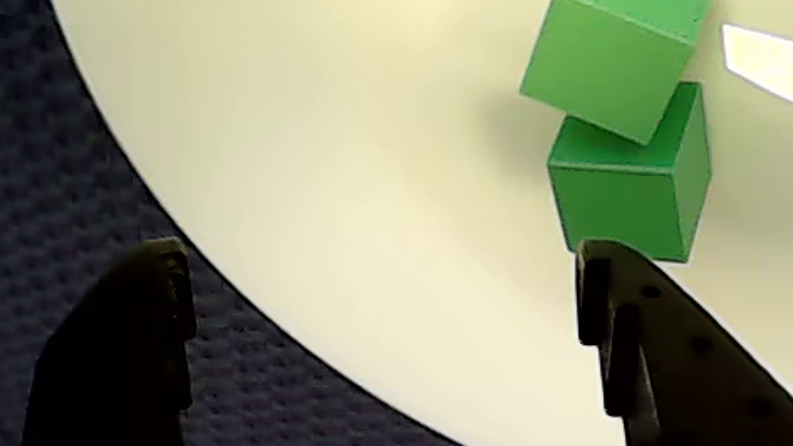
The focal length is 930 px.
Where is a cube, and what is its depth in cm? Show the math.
Location: (626, 12)
Endpoints: (552, 1), (689, 57)
Apparent size = sqrt((689 - 552)^2 + (57 - 1)^2) = 148 px
Physical size: about 2.2 cm
Depth = focal length * physical size / apparent size = 930 * 2.2 / 148 = 13.8 cm
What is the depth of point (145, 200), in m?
0.198
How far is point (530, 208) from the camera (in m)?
0.184
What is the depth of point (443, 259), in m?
0.193
